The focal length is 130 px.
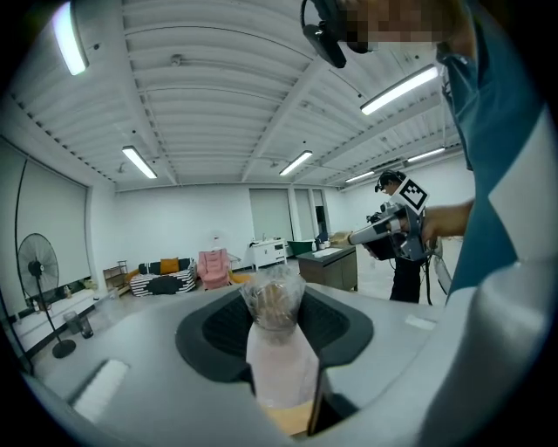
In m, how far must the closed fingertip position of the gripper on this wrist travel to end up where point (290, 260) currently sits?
4.53

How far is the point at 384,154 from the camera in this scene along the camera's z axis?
135.59 inches

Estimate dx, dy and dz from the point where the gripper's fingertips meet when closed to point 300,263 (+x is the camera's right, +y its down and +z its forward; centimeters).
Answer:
(30.7, 52.7, 174.6)

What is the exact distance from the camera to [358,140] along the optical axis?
2535mm

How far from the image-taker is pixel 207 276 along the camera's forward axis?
2270mm

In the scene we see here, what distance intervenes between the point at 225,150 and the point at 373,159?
188.94 inches

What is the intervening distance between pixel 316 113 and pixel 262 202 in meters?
3.29

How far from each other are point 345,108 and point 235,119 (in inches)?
73.08

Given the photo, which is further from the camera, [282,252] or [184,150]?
[282,252]

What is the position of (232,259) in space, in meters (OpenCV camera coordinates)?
(-1.317, 1.032, 3.552)

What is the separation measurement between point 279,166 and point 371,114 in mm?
2701

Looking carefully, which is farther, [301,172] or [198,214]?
[301,172]

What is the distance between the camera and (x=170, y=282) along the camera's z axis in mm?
2375

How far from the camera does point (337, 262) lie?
1.64 meters

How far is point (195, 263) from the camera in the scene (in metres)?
3.21

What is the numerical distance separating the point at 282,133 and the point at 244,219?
9.018 feet

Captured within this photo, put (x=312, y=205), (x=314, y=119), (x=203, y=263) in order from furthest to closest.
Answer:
(x=312, y=205)
(x=203, y=263)
(x=314, y=119)

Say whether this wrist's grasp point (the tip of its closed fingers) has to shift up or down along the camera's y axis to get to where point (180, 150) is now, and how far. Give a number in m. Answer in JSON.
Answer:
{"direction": "up", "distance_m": 1.519}

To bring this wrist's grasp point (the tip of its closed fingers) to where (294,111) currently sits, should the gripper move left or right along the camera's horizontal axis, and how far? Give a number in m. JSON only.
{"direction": "right", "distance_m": 0.244}

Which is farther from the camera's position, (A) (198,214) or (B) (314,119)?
(A) (198,214)

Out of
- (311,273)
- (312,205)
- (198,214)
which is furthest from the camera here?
(312,205)

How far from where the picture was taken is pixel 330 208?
6201 millimetres

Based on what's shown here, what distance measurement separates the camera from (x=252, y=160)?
114.09 inches

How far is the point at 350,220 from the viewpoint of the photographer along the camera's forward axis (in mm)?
6577

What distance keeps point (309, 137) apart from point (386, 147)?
2.65 metres

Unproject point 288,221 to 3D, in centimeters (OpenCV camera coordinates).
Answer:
(36.6, -8.3, 509.1)

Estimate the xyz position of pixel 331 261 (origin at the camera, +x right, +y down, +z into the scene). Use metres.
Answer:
(0.674, 0.484, 1.572)
